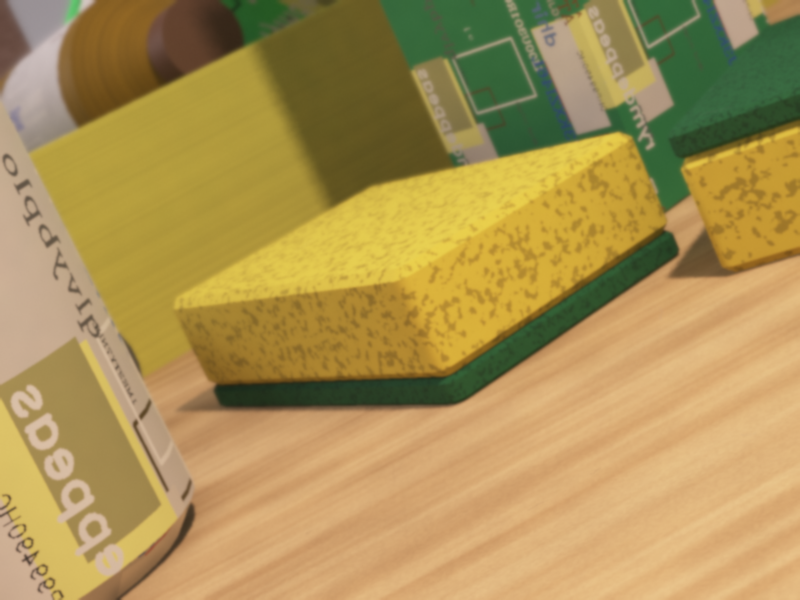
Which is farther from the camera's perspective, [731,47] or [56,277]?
[731,47]

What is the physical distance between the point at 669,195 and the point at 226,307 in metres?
0.11

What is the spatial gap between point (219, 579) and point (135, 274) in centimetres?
22.2

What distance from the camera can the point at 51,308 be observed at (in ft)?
1.03

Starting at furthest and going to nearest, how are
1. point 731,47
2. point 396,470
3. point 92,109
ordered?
point 92,109
point 731,47
point 396,470

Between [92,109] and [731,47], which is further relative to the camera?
[92,109]

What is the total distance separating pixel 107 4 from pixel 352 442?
0.29 metres

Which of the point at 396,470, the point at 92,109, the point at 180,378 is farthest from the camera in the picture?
the point at 92,109

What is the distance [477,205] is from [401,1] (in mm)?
101

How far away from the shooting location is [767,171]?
0.33 m

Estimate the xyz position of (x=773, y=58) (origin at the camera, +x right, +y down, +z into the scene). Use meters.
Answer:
(0.080, -0.052, 0.362)

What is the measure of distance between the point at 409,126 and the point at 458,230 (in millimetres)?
229

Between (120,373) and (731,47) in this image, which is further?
(731,47)

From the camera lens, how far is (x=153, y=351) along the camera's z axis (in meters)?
0.51

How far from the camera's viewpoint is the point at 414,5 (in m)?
0.44

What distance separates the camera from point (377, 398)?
362mm

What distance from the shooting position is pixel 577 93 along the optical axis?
41.5cm

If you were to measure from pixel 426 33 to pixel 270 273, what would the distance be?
87 mm

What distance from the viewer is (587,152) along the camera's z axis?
0.36 m

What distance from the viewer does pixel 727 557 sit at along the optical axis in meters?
0.22

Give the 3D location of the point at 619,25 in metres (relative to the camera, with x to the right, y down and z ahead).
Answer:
(0.054, -0.067, 0.412)

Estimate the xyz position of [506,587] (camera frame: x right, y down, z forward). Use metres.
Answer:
(0.015, 0.041, 0.244)

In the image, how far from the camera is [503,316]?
0.34 meters
